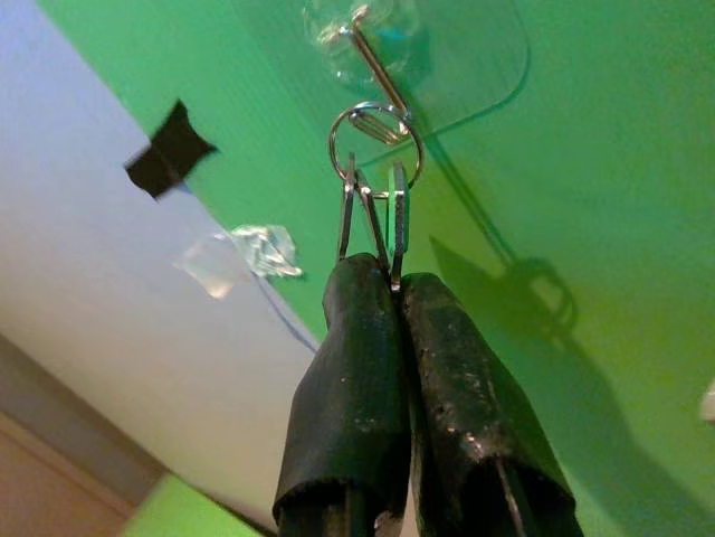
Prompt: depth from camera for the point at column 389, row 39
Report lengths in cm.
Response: 10.0 centimeters

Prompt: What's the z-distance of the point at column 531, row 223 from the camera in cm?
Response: 11.2 centimeters

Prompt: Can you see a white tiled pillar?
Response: no

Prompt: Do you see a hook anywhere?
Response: yes

